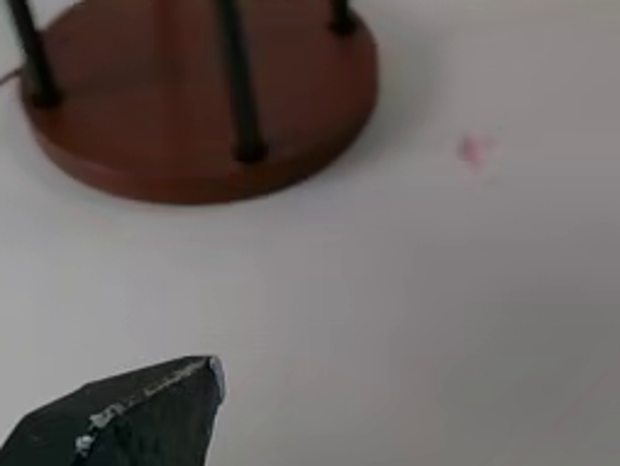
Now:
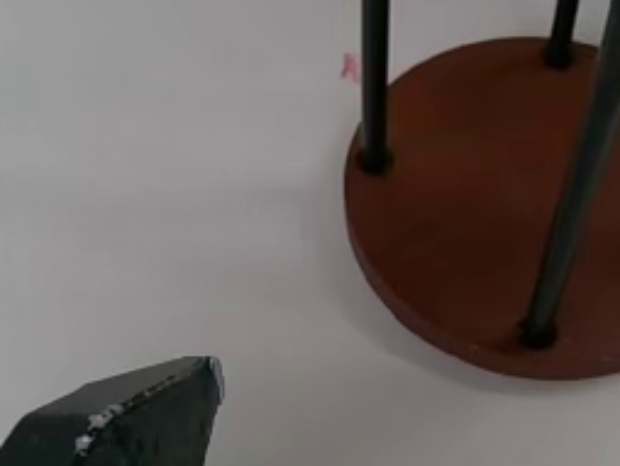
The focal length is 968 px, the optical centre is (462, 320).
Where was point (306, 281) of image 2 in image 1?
[375, 333]
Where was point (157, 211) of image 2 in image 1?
[249, 245]
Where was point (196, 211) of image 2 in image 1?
[286, 251]
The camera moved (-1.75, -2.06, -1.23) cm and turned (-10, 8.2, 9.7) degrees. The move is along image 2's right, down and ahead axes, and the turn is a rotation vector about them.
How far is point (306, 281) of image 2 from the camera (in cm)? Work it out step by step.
In image 1: (375, 333)
Lens distortion: small
Corrected for the turn = (375, 333) rotated by (10, -8.2, -9.7) degrees = (220, 189)
Disparity in y = 189 - 281 = -92 px
Pixels from centre = 189 - 320 = -131 px
Depth = (focal length * move down - pixels from centre * move ahead) / disparity = (968 * (-2.06) - (-131) * (-1.23)) / (-92) = (-1994.08 - 161.13) / (-92) = -2155.21 / (-92) = 23.4 cm
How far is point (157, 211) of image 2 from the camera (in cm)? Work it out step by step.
In image 1: (249, 245)
Lens distortion: small
Corrected for the turn = (249, 245) rotated by (10, -8.2, -9.7) degrees = (65, 117)
Disparity in y = 117 - 211 = -94 px
Pixels from centre = 117 - 320 = -203 px
Depth = (focal length * move down - pixels from centre * move ahead) / disparity = (968 * (-2.06) - (-203) * (-1.23)) / (-94) = (-1994.08 - 249.69) / (-94) = -2243.77 / (-94) = 23.9 cm
